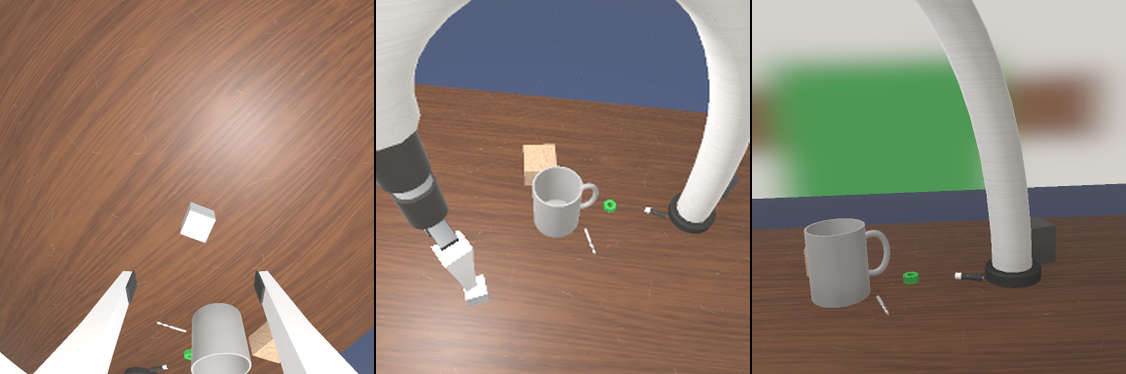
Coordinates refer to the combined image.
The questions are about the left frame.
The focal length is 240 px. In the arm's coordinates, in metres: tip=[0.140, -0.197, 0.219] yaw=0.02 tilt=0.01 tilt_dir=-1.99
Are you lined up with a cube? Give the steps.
Cube: pixel (198, 222)
Where the gripper would land: (195, 217)
Gap right in the image ≈ 0.003 m
Gap up in the image ≈ -0.006 m
Image right, in the arm's axes = (cos(yaw), sin(yaw)) = (cos(0.02), sin(0.02)) = (1.000, 0.020)
Image up, in the arm's axes = (-sin(yaw), cos(yaw)) = (-0.020, 1.000)
Move = gap right × image right + gap up × image up = 0.003 × (1.000, 0.020) + (-0.006) × (-0.020, 1.000) = (0.003, -0.006) m
New position = tip + move = (0.140, -0.197) + (0.003, -0.006) = (0.143, -0.203) m
Distance to move = √(0.003² + (-0.006)²) = 0.007 m
Lined up (within 0.02 m)? 0.007 < 0.02, so yes
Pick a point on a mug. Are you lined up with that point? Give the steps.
Mug: pixel (219, 338)
Where the gripper would land: (195, 217)
Gap right in the image ≈ 0.034 m
Gap up in the image ≈ -0.171 m
Image right, in the arm's axes = (cos(yaw), sin(yaw)) = (cos(0.02), sin(0.02)) = (1.000, 0.020)
Image up, in the arm's axes = (-sin(yaw), cos(yaw)) = (-0.020, 1.000)
Move = gap right × image right + gap up × image up = 0.034 × (1.000, 0.020) + (-0.171) × (-0.020, 1.000) = (0.037, -0.170) m
New position = tip + move = (0.140, -0.197) + (0.037, -0.170) = (0.177, -0.367) m
Distance to move = √(0.037² + (-0.170)²) = 0.174 m
Lined up (within 0.02 m)? 0.174 ≥ 0.02, so no
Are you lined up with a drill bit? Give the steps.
Drill bit: pixel (172, 327)
Where the gripper would land: (195, 217)
Gap right in the image ≈ -0.043 m
Gap up in the image ≈ -0.232 m
Image right, in the arm's axes = (cos(yaw), sin(yaw)) = (cos(0.02), sin(0.02)) = (1.000, 0.020)
Image up, in the arm's axes = (-sin(yaw), cos(yaw)) = (-0.020, 1.000)
Move = gap right × image right + gap up × image up = -0.043 × (1.000, 0.020) + (-0.232) × (-0.020, 1.000) = (-0.038, -0.233) m
New position = tip + move = (0.140, -0.197) + (-0.038, -0.233) = (0.102, -0.430) m
Distance to move = √((-0.038)² + (-0.233)²) = 0.236 m
Lined up (within 0.02 m)? 0.236 ≥ 0.02, so no
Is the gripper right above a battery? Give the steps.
Battery: pixel (159, 368)
Where the gripper would land: (195, 217)
Gap right in the image ≈ -0.079 m
Gap up in the image ≈ -0.373 m
Image right, in the arm's axes = (cos(yaw), sin(yaw)) = (cos(0.02), sin(0.02)) = (1.000, 0.020)
Image up, in the arm's axes = (-sin(yaw), cos(yaw)) = (-0.020, 1.000)
Move = gap right × image right + gap up × image up = -0.079 × (1.000, 0.020) + (-0.373) × (-0.020, 1.000) = (-0.072, -0.375) m
New position = tip + move = (0.140, -0.197) + (-0.072, -0.375) = (0.068, -0.572) m
Distance to move = √((-0.072)² + (-0.375)²) = 0.382 m
Lined up (within 0.02 m)? 0.382 ≥ 0.02, so no
